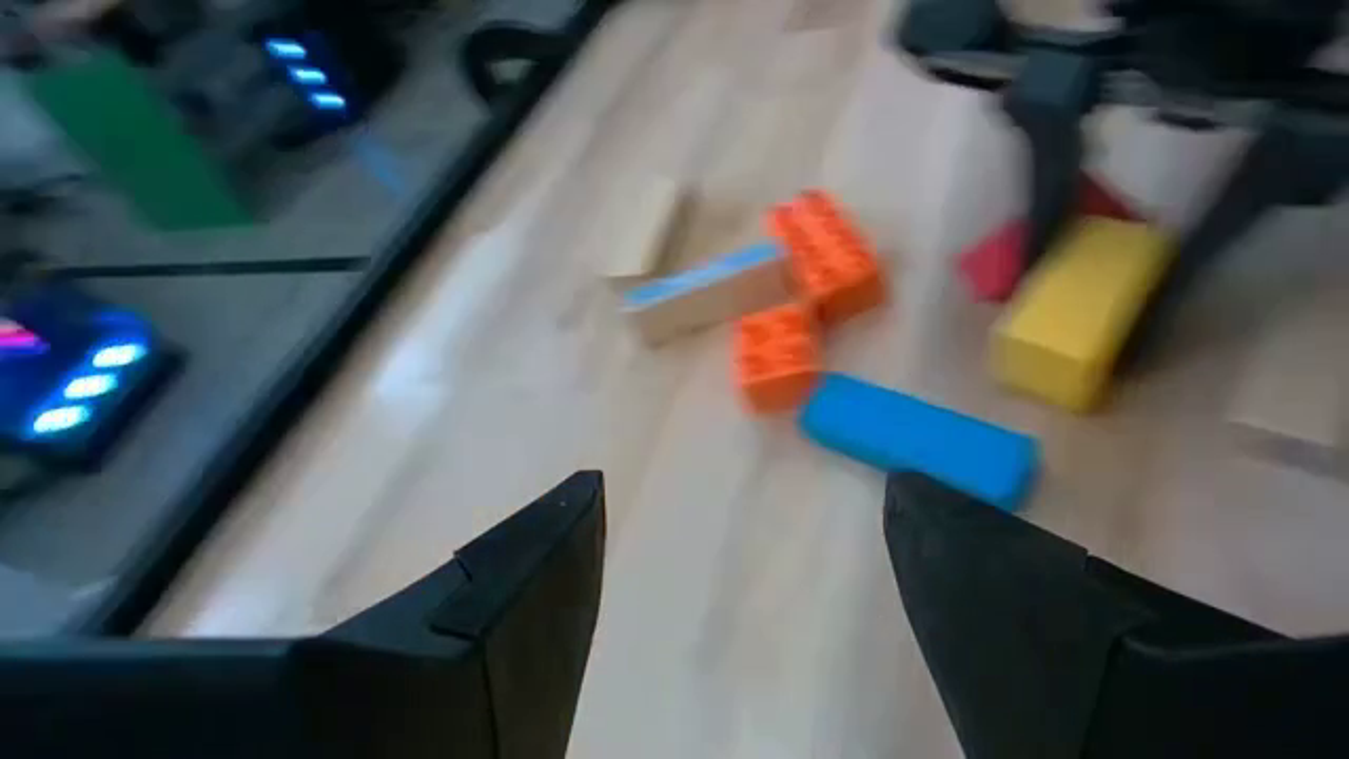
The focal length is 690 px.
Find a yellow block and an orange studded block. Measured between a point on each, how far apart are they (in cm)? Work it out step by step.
Yellow block: at (1061, 329), depth ≈ 21.5 cm
Orange studded block: at (774, 334), depth ≈ 27.1 cm
Gap across the image ≈ 8.3 cm
Depth gap = 27.1 - 21.5 = 5.6 cm
Total distance = sqrt(gap across the image^2 + depth gap^2) = sqrt(8.3^2 + 5.6^2) = 10.0 cm
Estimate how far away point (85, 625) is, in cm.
31.3
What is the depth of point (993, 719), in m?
0.076
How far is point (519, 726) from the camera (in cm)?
6.7
